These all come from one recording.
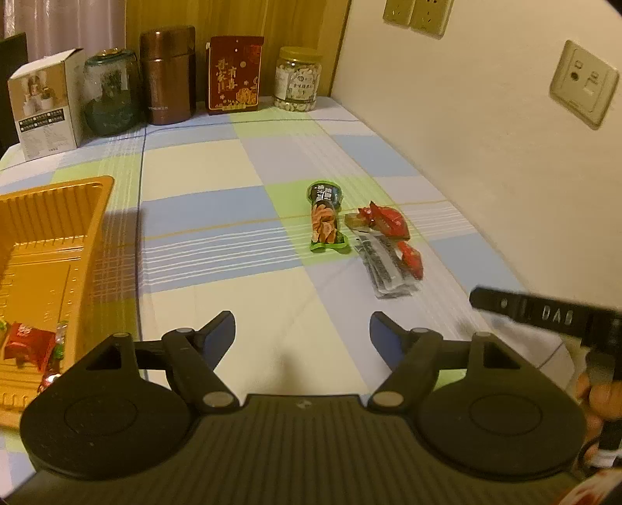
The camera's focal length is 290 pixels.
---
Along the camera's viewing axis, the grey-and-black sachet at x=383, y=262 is 292 millimetres out.
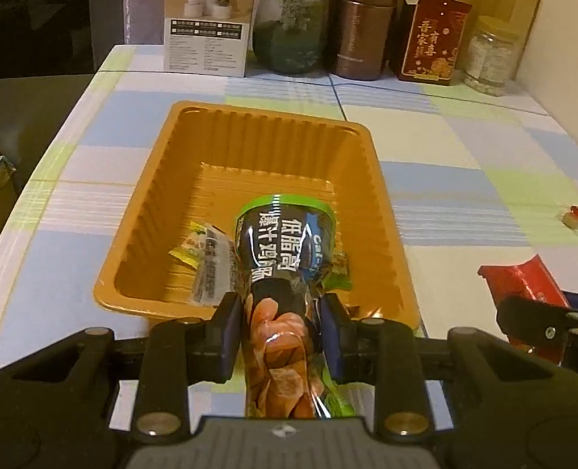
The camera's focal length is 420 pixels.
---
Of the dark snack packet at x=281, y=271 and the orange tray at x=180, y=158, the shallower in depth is the dark snack packet.
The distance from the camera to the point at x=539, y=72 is 738 millimetres.
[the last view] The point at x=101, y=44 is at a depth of 786 millimetres.
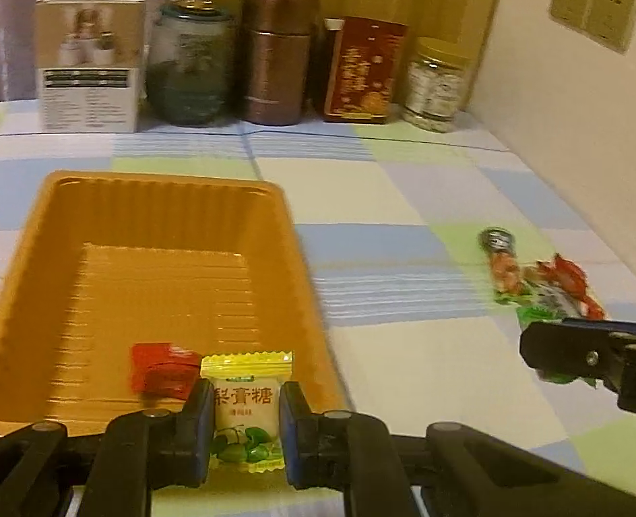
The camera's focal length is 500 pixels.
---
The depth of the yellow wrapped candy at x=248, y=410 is 141 millimetres.
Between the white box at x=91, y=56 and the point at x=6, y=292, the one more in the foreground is the point at x=6, y=292.
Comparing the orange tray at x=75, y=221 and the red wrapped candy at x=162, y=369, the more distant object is the orange tray.
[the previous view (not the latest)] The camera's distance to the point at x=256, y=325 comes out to 139 millimetres.
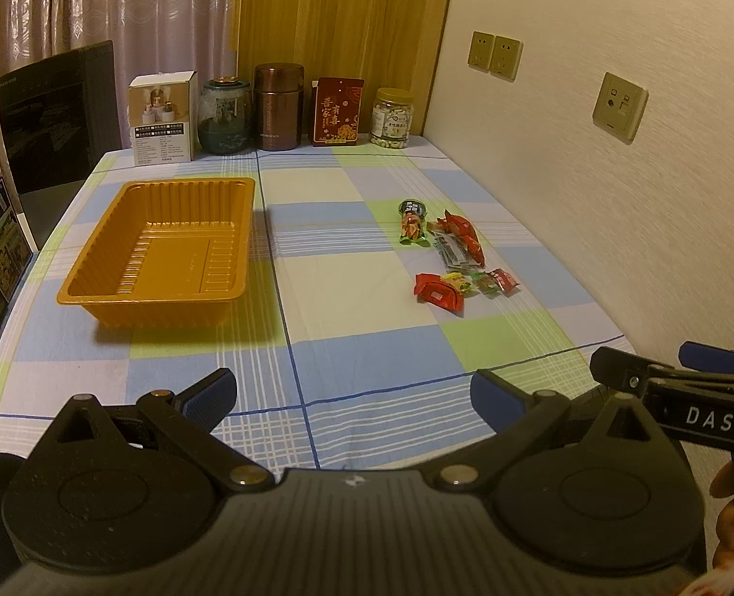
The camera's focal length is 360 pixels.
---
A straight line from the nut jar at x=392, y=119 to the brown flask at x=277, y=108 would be 269 millimetres long.
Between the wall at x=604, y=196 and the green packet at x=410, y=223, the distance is 317 millimetres.
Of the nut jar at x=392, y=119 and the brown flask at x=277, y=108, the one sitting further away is the nut jar.
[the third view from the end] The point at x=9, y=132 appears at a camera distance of 842 millimetres.
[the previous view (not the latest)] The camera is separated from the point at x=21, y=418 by 254 millimetres.
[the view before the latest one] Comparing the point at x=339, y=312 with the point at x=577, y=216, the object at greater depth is the point at x=577, y=216.
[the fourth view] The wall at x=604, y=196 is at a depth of 453 millimetres.
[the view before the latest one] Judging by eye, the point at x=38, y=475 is 69 millimetres from the camera.
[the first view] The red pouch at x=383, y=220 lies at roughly 320 millimetres from the camera.
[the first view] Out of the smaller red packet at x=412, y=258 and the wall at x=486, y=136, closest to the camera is the smaller red packet.
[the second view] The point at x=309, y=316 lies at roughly 144 millimetres from the camera.
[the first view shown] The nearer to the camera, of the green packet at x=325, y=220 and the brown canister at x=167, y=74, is the green packet.
